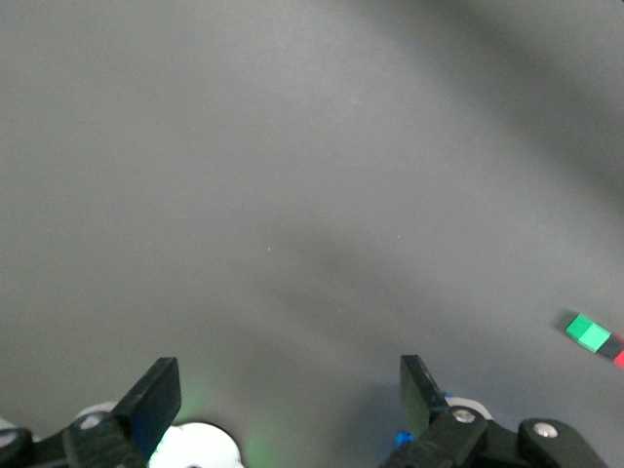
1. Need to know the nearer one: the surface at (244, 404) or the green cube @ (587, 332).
green cube @ (587, 332)
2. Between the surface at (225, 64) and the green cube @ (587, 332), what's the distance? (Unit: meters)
0.716
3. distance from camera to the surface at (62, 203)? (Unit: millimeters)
633
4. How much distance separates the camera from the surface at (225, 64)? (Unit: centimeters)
55.9
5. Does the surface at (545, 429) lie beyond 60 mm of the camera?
Yes
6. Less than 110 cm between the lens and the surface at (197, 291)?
Yes
